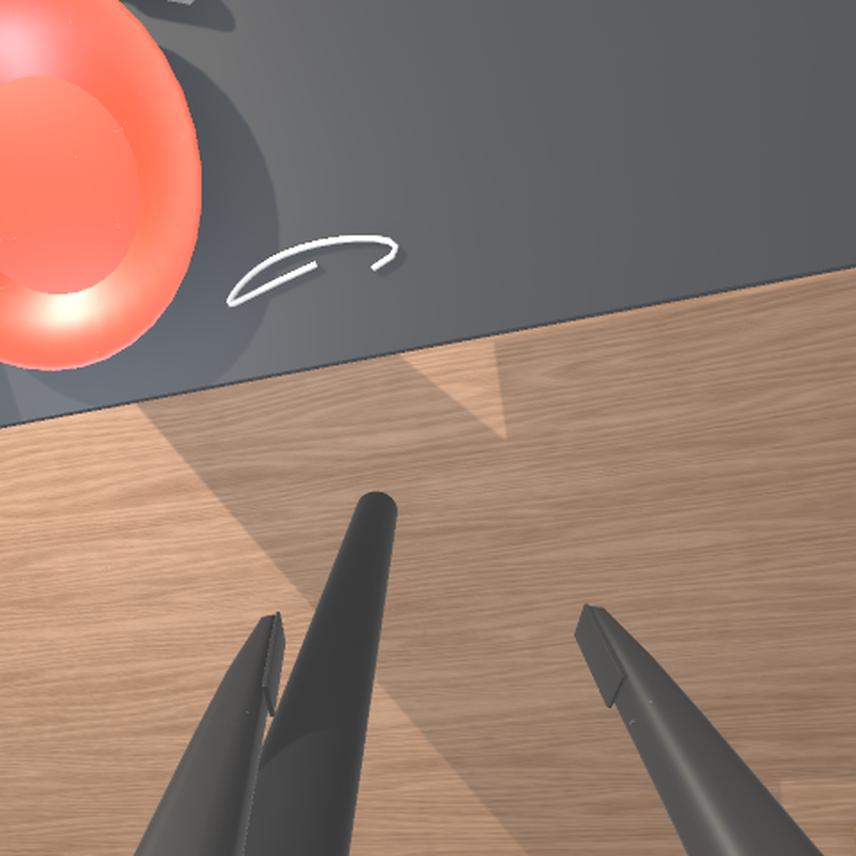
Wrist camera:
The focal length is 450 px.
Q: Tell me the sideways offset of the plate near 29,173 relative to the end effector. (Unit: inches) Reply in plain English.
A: Close to 7.4 inches to the left.
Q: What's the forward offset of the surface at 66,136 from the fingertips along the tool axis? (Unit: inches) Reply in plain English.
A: About 7.5 inches.
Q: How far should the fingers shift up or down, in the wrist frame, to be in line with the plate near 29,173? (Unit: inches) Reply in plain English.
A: You need 4.1 inches up.
